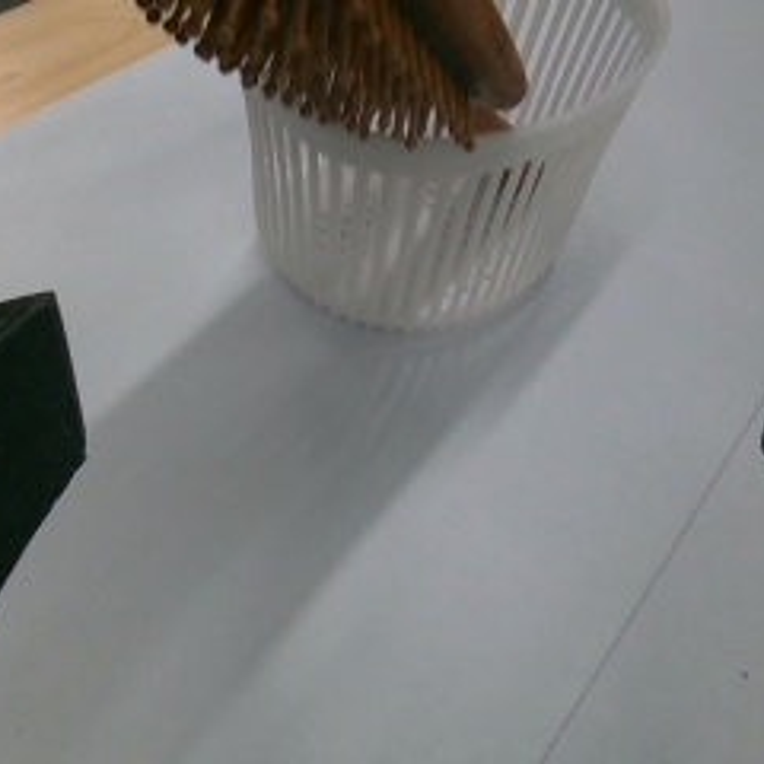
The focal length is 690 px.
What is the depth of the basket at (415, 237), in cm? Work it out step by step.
Real span: about 12.4 cm
Edges: (261, 241), (624, 111)
Apparent span = sqrt((624 - 261)^2 + (241 - 111)^2) = 386 px
Depth = focal length * real span / apparent span = 690 * 12.4 / 386 = 22.2 cm
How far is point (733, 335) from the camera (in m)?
0.271
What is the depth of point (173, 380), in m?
0.232
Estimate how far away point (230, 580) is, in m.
0.200
